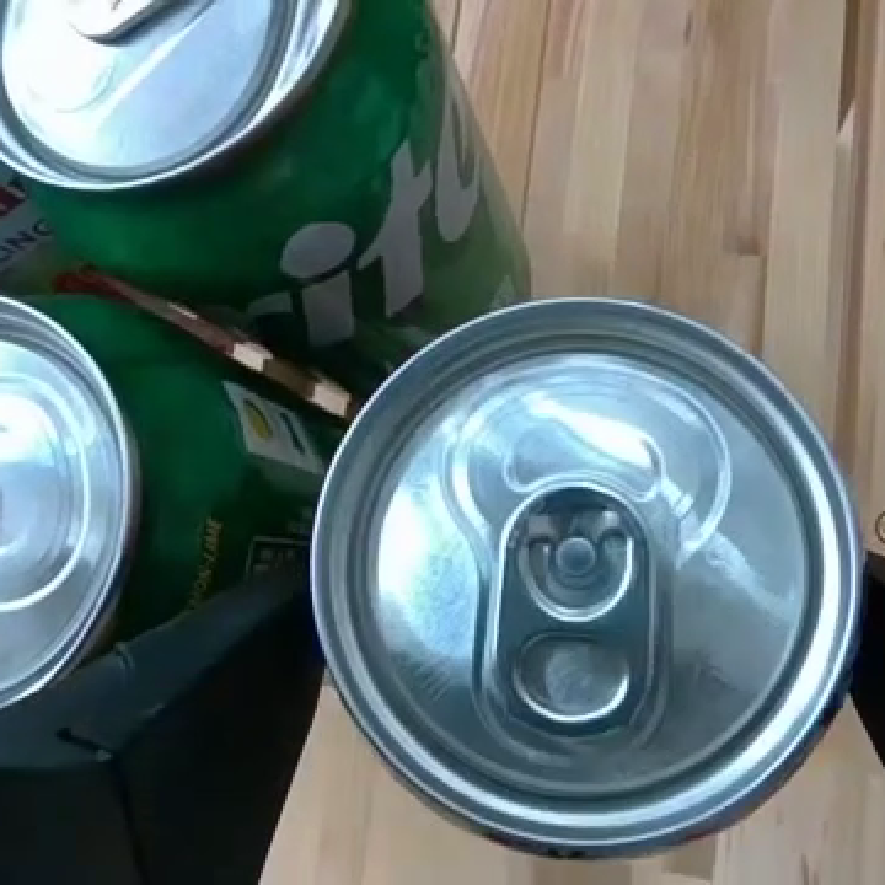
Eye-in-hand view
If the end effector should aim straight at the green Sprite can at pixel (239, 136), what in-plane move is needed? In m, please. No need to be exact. left: 0.04, up: 0.06
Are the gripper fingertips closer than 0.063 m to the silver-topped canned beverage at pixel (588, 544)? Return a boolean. true
